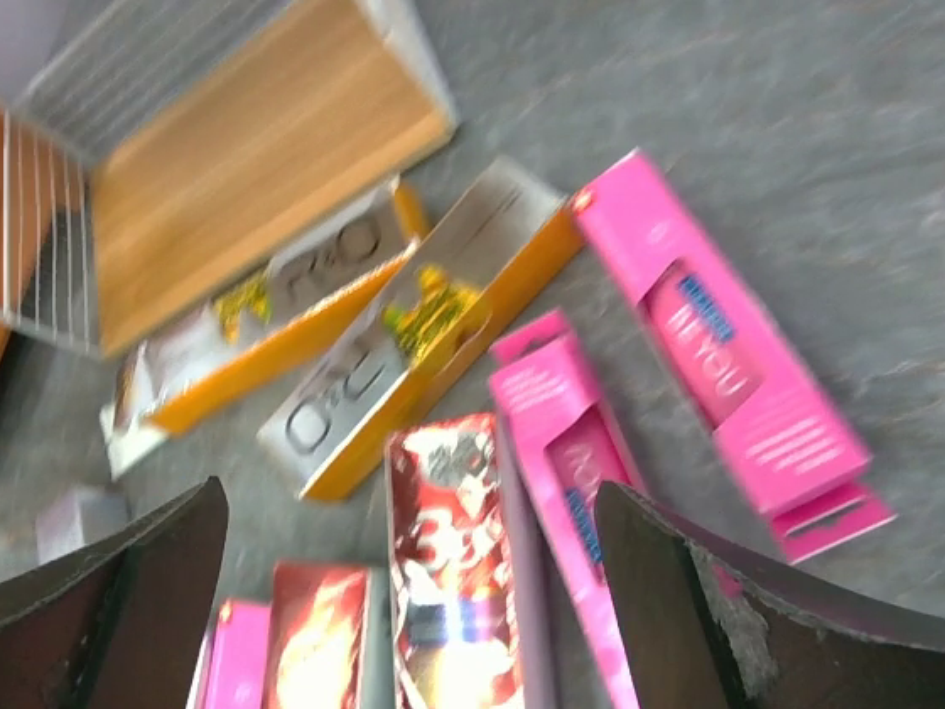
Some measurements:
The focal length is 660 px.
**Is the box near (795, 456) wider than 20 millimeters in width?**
yes

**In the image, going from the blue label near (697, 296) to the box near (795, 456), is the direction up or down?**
down

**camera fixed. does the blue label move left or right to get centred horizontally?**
left

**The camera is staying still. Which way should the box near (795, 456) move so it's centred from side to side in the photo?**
left

